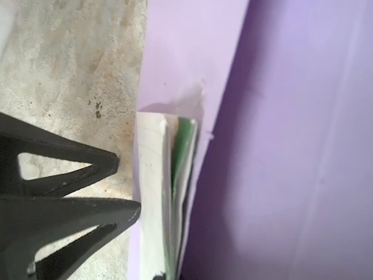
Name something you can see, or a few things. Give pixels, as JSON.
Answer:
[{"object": "letter", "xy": [153, 183]}]

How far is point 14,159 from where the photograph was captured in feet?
0.419

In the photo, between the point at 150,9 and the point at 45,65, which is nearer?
the point at 150,9

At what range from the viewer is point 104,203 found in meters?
0.127

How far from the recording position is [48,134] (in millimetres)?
138

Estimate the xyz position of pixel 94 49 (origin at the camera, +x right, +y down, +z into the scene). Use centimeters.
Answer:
(-6.8, -6.1, 18.1)

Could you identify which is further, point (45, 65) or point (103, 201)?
point (45, 65)

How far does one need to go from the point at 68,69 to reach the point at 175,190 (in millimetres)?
160

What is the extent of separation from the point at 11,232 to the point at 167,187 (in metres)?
0.060

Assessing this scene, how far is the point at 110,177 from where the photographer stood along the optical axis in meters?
0.181

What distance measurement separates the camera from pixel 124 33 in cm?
16.1

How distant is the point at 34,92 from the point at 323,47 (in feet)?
0.849

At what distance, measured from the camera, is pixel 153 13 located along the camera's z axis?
0.144 metres

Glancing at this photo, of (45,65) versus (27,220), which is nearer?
(27,220)

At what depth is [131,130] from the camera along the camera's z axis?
165 millimetres

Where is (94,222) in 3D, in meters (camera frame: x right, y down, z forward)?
(-0.046, 0.038, 0.122)

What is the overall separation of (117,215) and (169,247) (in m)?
0.053

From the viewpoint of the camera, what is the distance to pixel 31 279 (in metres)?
0.108
